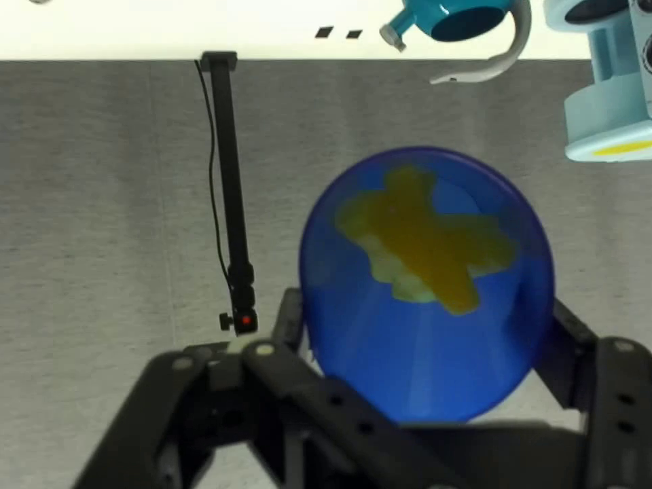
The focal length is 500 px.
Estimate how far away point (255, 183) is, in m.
1.078
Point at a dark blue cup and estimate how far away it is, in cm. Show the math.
Pixel: (415, 367)
Opposite edges: (302, 287), (554, 282)
Span in the image = √((554 - 302)² + (287 - 282)²) = 252 px
True span ≈ 7.3 cm
Distance = focal length · true span / span in the image = 500 · 7.3 / 252 = 14.5 cm
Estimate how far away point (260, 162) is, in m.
1.084
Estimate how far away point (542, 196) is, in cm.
121.9
